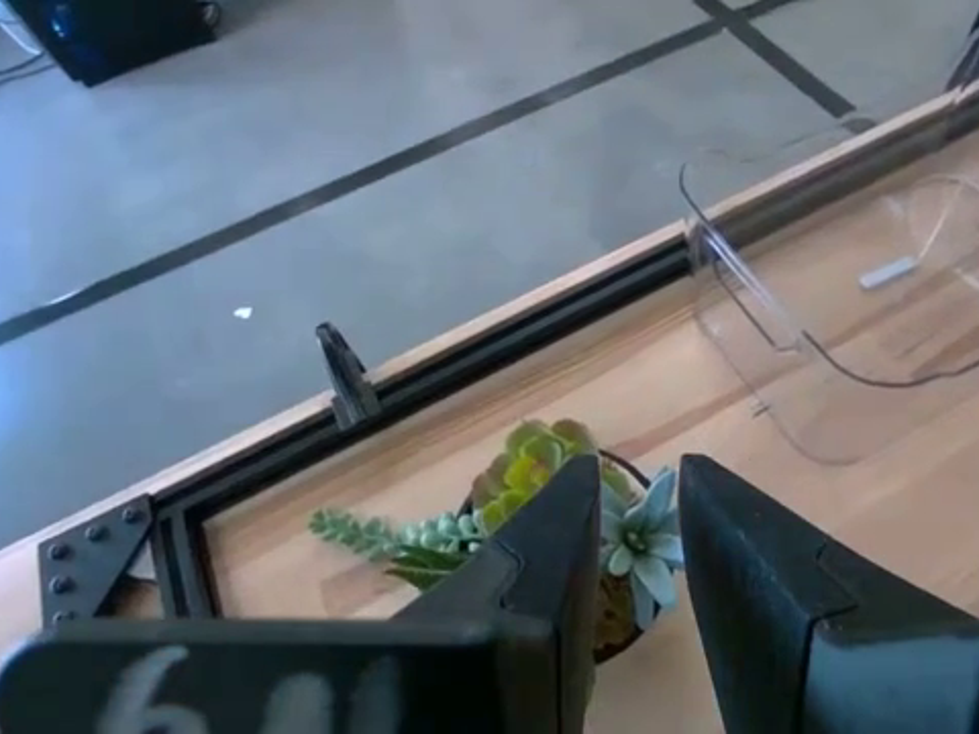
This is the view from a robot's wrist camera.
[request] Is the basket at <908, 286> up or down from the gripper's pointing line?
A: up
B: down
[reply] B
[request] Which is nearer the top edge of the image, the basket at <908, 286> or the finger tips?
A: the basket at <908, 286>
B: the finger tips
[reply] A
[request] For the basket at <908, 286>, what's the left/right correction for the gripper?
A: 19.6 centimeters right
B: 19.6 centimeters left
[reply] A
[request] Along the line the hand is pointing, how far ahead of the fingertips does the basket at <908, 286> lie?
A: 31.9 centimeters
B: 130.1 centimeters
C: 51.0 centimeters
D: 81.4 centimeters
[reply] A
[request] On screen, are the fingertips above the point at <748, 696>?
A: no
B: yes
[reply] B
